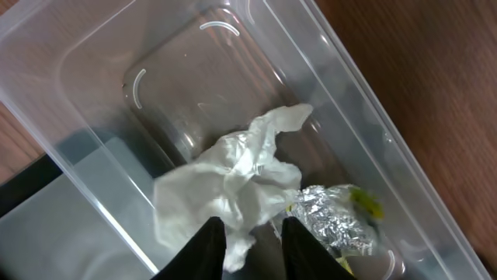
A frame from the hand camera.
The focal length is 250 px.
how far is the yellow-green wrapper away from the gripper tips
The Euclidean distance from the gripper fingertips to the yellow-green wrapper is 5.1 inches.

Advance the TCP 5 inches along its approach direction: would it remain short of the silver foil?
No.

Sideways distance, fingertips to the silver foil?
The left/right gap between the gripper fingers and the silver foil measures 2.6 inches right.

